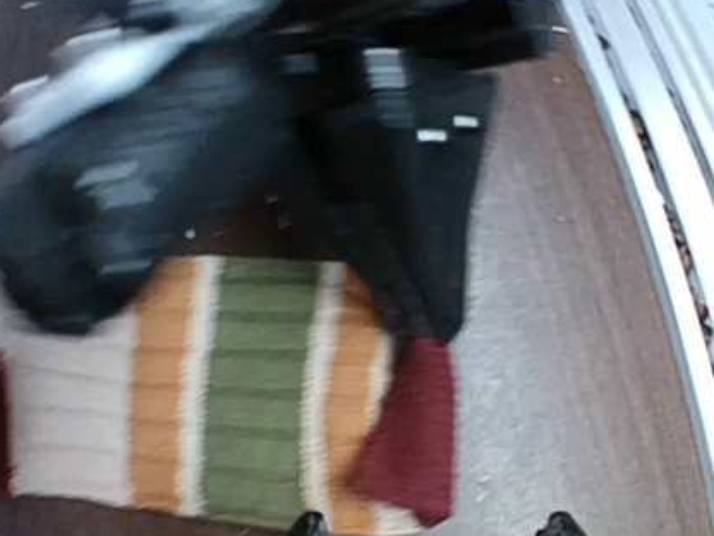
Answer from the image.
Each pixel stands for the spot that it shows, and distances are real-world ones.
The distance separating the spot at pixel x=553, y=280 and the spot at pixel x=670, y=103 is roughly 12 cm.
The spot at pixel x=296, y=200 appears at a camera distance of 15 cm.
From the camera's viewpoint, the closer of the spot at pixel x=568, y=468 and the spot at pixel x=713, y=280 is the spot at pixel x=568, y=468.
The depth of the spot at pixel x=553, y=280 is 20 cm.
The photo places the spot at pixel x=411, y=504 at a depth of 15 cm.
